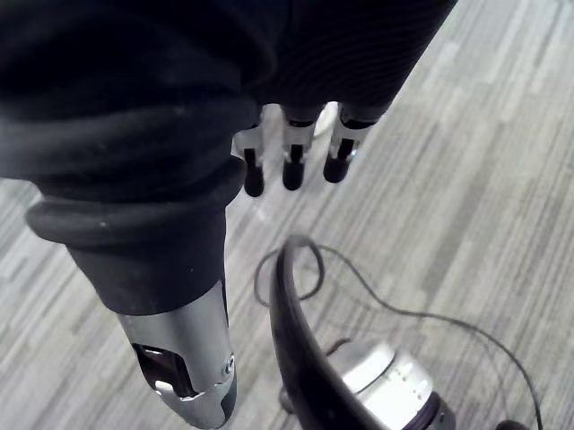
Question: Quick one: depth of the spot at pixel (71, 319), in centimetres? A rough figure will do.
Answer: about 72 centimetres

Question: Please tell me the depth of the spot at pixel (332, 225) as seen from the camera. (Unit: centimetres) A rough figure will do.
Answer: about 62 centimetres

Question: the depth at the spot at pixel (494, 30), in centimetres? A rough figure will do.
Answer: about 70 centimetres

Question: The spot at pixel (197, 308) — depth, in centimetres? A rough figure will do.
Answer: about 9 centimetres

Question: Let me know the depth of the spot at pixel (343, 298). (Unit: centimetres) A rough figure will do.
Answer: about 57 centimetres

